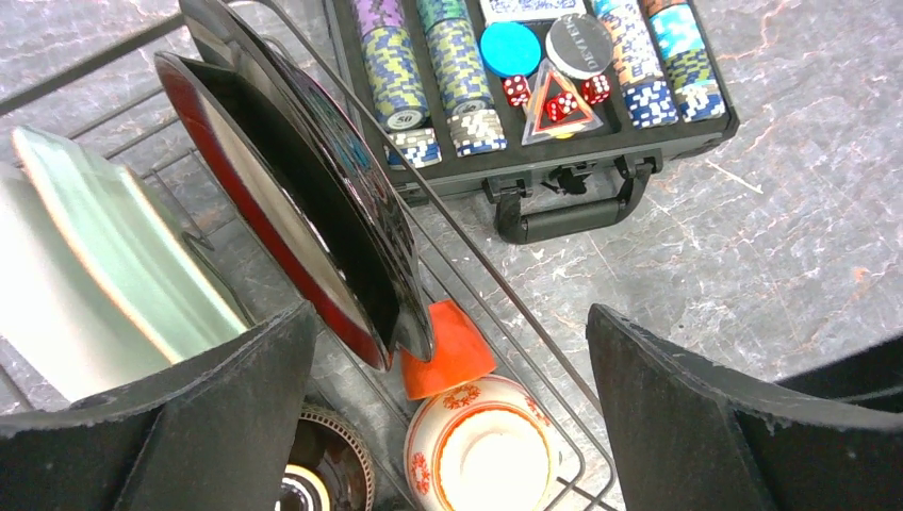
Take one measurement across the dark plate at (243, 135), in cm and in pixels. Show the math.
Actual size ≈ 15.5 cm
Edges: (194, 61), (388, 351)
Apparent size = √((388 - 194)² + (351 - 61)²) = 349 px
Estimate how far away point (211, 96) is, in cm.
18.0
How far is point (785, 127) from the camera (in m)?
0.49
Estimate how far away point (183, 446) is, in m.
0.08
